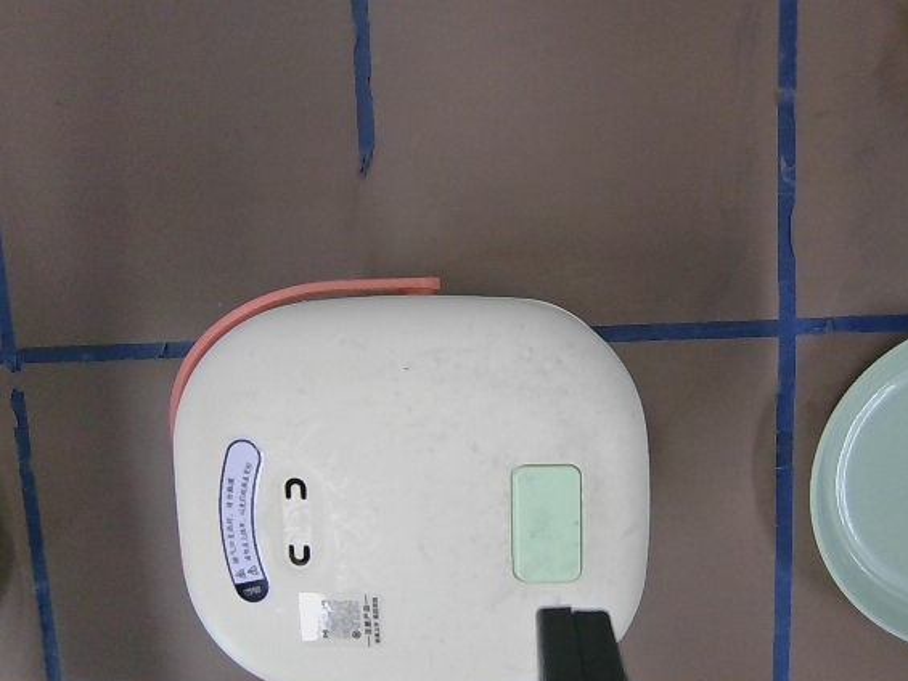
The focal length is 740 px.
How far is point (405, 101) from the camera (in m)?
0.432
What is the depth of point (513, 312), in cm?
27.3
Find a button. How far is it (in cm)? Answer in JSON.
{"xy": [547, 522], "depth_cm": 27.0}
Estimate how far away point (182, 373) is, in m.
0.315
